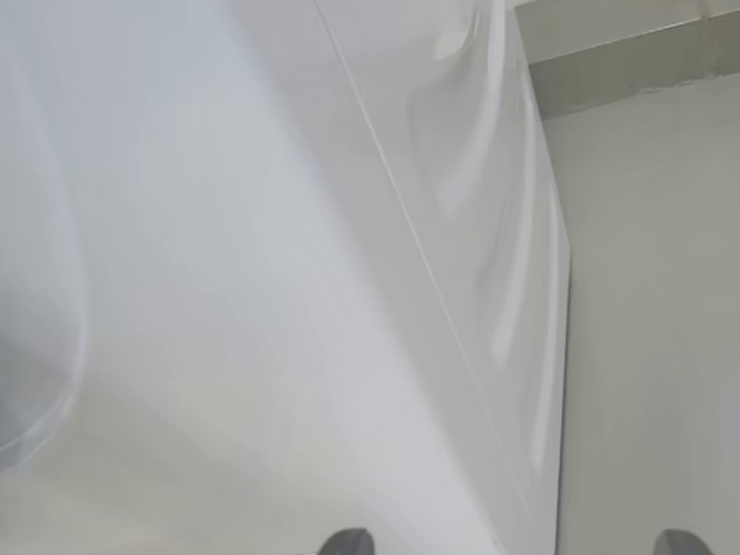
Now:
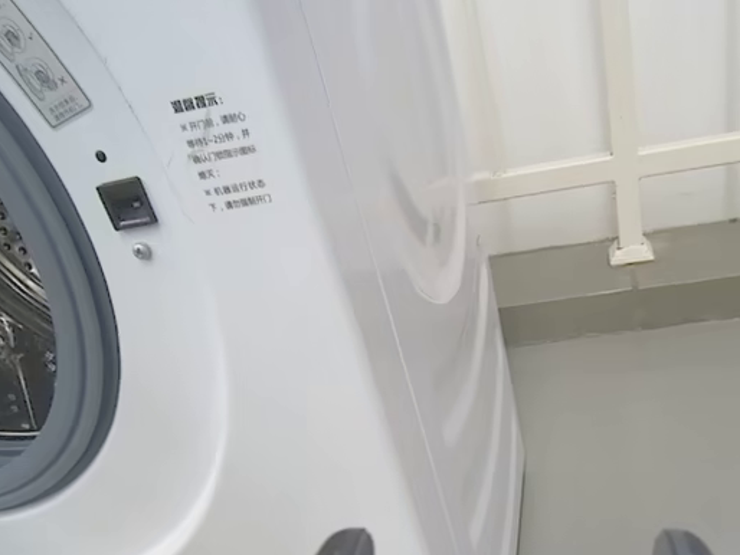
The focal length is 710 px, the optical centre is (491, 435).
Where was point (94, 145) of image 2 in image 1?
out of view
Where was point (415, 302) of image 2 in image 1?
out of view
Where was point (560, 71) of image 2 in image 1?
out of view
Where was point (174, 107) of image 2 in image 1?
out of view
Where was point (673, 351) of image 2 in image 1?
out of view
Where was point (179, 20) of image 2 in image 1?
out of view
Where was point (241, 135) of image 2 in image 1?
out of view
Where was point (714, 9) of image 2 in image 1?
out of view
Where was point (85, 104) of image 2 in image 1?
out of view
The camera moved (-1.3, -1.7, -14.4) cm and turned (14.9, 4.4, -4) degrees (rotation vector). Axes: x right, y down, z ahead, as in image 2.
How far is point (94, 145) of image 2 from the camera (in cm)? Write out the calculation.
Match in image 1: out of view, so can't triangulate
Estimated depth ≈ 30.3 cm
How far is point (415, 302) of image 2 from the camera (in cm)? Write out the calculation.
Match in image 1: out of view, so can't triangulate
Estimated depth ≈ 42.0 cm
